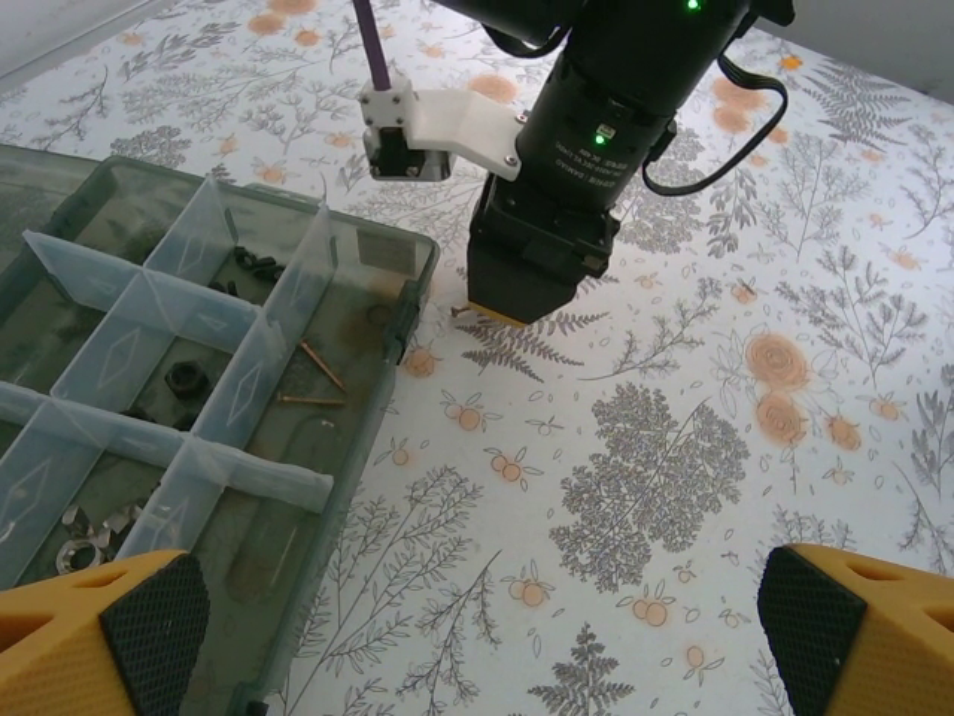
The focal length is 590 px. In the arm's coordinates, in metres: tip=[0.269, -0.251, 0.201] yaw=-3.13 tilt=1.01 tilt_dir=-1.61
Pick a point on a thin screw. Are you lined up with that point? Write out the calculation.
Thin screw: pixel (303, 342)
Spot straight below the gripper: (445, 675)
Gap right in the image ≈ -0.085 m
Gap up in the image ≈ 0.167 m
Image right, in the arm's axes = (cos(yaw), sin(yaw)) = (cos(-3.13), sin(-3.13)) = (-1.000, -0.012)
Image up, in the arm's axes = (-sin(yaw), cos(yaw)) = (0.012, -1.000)
Move = gap right × image right + gap up × image up = -0.085 × (-1.000, -0.012) + 0.167 × (0.012, -1.000) = (0.087, -0.166) m
Goal = tip + move = (0.269, -0.251) + (0.087, -0.166) = (0.356, -0.417) m
Distance to move = √(0.087² + (-0.166)²) = 0.187 m
Lined up (within 0.02 m)? 0.187 ≥ 0.02, so no
